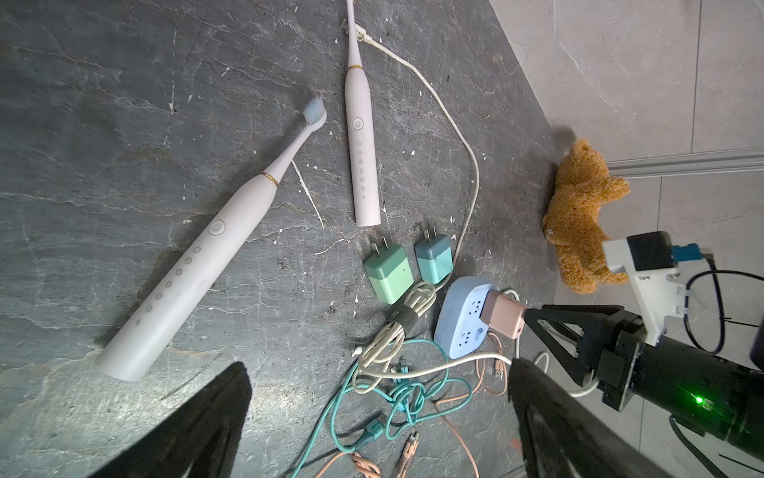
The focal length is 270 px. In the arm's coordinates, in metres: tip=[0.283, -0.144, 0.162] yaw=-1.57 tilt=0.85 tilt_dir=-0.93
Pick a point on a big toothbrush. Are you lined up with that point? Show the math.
Big toothbrush: pixel (141, 339)
Going straight down, the gripper lands at: (251, 298)
Gap right in the picture ≈ -0.063 m
Gap up in the picture ≈ -0.007 m
Picture right, in the arm's axes = (cos(yaw), sin(yaw)) = (cos(-1.57), sin(-1.57)) = (0.001, -1.000)
Picture up, in the arm's axes = (-sin(yaw), cos(yaw)) = (1.000, 0.001)
Move = gap right * picture right + gap up * picture up = -0.063 * (0.001, -1.000) + (-0.007) * (1.000, 0.001) = (-0.007, 0.063) m
New position = tip + move = (0.283, -0.144) + (-0.007, 0.063) = (0.276, -0.081) m
Distance to move = sqrt((-0.007)^2 + 0.063^2) = 0.063 m
Lined up (within 0.02 m)? 0.063 >= 0.02, so no
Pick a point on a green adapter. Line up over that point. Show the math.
Green adapter: pixel (388, 269)
Going straight down, the gripper lands at: (251, 298)
Gap right in the picture ≈ 0.119 m
Gap up in the picture ≈ 0.012 m
Picture right, in the arm's axes = (cos(yaw), sin(yaw)) = (cos(-1.57), sin(-1.57)) = (0.001, -1.000)
Picture up, in the arm's axes = (-sin(yaw), cos(yaw)) = (1.000, 0.001)
Move = gap right * picture right + gap up * picture up = 0.119 * (0.001, -1.000) + 0.012 * (1.000, 0.001) = (0.012, -0.119) m
New position = tip + move = (0.283, -0.144) + (0.012, -0.119) = (0.295, -0.263) m
Distance to move = sqrt(0.012^2 + (-0.119)^2) = 0.120 m
Lined up already (within 0.02 m)? 0.120 >= 0.02, so no
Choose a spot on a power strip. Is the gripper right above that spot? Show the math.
Power strip: pixel (460, 329)
Going straight down, the gripper lands at: (251, 298)
Gap right in the picture ≈ 0.241 m
Gap up in the picture ≈ -0.072 m
Picture right, in the arm's axes = (cos(yaw), sin(yaw)) = (cos(-1.57), sin(-1.57)) = (0.001, -1.000)
Picture up, in the arm's axes = (-sin(yaw), cos(yaw)) = (1.000, 0.001)
Move = gap right * picture right + gap up * picture up = 0.241 * (0.001, -1.000) + (-0.072) * (1.000, 0.001) = (-0.072, -0.241) m
New position = tip + move = (0.283, -0.144) + (-0.072, -0.241) = (0.211, -0.385) m
Distance to move = sqrt((-0.072)^2 + (-0.241)^2) = 0.252 m
Lined up (within 0.02 m)? 0.252 >= 0.02, so no
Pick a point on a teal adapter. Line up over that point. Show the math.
Teal adapter: pixel (433, 251)
Going straight down, the gripper lands at: (251, 298)
Gap right in the picture ≈ 0.190 m
Gap up in the picture ≈ 0.025 m
Picture right, in the arm's axes = (cos(yaw), sin(yaw)) = (cos(-1.57), sin(-1.57)) = (0.001, -1.000)
Picture up, in the arm's axes = (-sin(yaw), cos(yaw)) = (1.000, 0.001)
Move = gap right * picture right + gap up * picture up = 0.190 * (0.001, -1.000) + 0.025 * (1.000, 0.001) = (0.025, -0.190) m
New position = tip + move = (0.283, -0.144) + (0.025, -0.190) = (0.308, -0.334) m
Distance to move = sqrt(0.025^2 + (-0.190)^2) = 0.192 m
Lined up already (within 0.02 m)? 0.192 >= 0.02, so no
